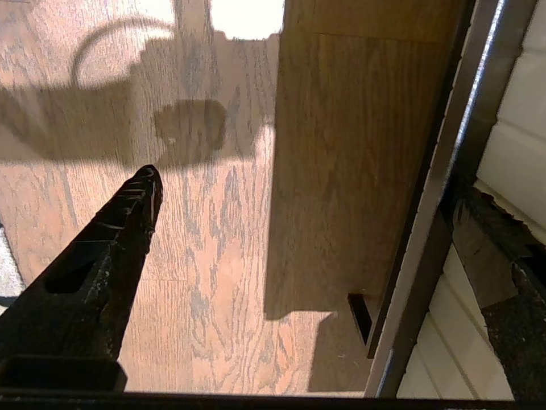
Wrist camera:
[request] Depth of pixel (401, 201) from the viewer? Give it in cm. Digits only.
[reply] 46.7
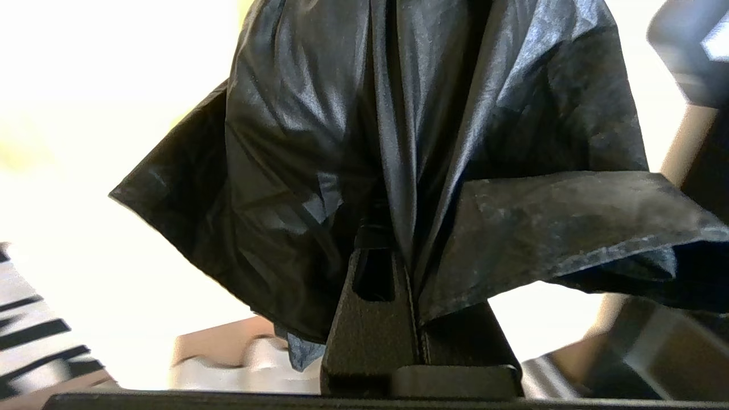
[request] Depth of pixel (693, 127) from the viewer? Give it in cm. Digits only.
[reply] 31.0
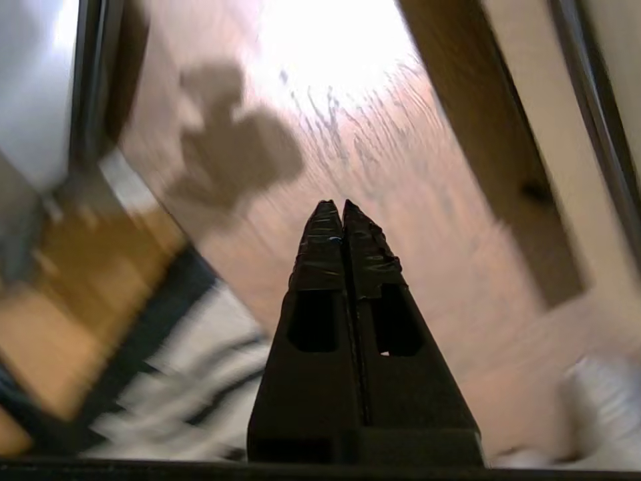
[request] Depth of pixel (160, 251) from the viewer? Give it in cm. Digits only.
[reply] 59.7
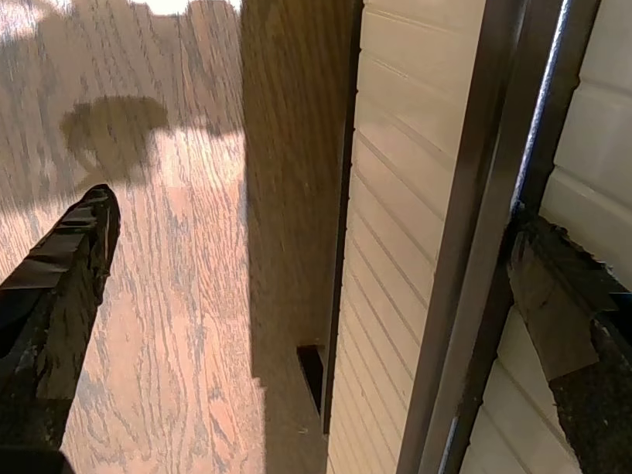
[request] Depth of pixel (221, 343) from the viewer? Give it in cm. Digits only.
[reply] 49.2
